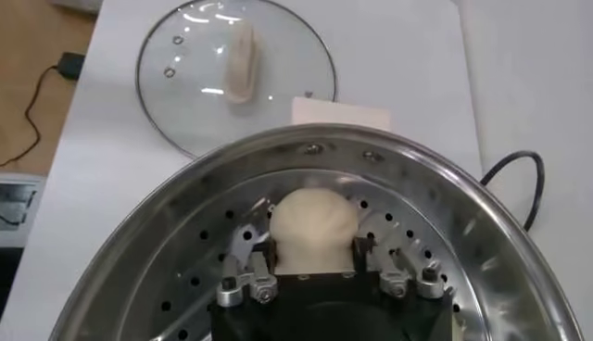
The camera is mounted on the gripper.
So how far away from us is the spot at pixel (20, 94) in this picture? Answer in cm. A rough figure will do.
About 111 cm.
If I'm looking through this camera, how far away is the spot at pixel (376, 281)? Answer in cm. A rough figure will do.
Around 16 cm.
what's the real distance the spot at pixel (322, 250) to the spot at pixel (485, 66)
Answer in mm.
Close to 468 mm.
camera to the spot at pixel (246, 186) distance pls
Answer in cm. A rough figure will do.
25 cm from the camera.
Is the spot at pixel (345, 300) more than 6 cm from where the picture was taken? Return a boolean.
True
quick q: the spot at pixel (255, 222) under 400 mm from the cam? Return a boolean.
True
